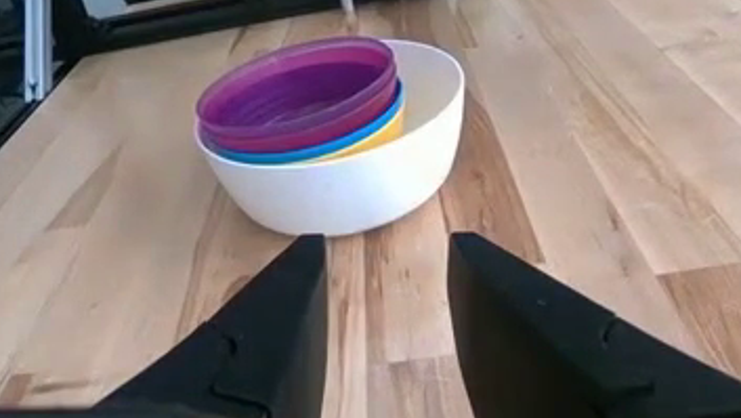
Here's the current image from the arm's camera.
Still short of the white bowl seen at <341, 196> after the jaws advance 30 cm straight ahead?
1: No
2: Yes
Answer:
1
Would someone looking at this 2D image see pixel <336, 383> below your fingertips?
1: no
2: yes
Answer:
2
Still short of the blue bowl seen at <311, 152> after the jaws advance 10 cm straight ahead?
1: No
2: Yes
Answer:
2
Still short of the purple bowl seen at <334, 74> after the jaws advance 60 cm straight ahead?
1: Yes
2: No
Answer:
2
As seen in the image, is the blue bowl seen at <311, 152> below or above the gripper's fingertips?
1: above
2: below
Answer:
1
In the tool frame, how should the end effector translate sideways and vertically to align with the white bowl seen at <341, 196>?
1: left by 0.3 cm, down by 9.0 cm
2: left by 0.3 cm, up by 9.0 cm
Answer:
1
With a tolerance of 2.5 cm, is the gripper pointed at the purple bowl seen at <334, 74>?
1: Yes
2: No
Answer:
2
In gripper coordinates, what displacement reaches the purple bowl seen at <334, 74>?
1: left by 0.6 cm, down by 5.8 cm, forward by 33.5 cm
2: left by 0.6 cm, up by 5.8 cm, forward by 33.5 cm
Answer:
1
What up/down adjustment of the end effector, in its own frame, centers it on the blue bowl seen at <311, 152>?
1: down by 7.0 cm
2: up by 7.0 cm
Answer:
1
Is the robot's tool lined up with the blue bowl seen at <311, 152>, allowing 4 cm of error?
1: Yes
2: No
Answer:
2
